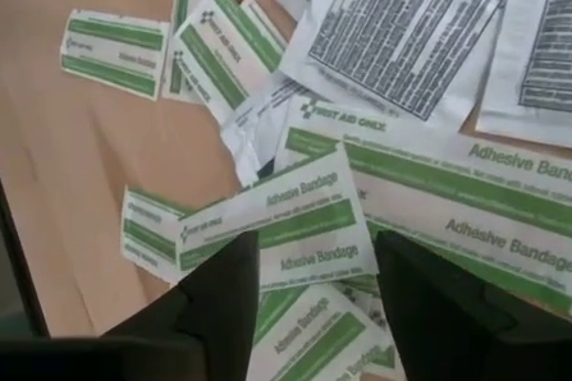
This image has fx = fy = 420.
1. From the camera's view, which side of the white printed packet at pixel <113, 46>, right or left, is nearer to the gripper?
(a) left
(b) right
b
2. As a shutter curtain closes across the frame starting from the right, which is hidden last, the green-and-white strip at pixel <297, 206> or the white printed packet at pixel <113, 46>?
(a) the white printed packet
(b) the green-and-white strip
a
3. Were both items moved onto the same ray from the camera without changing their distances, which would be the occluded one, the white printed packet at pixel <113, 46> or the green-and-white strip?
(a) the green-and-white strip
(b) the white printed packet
b
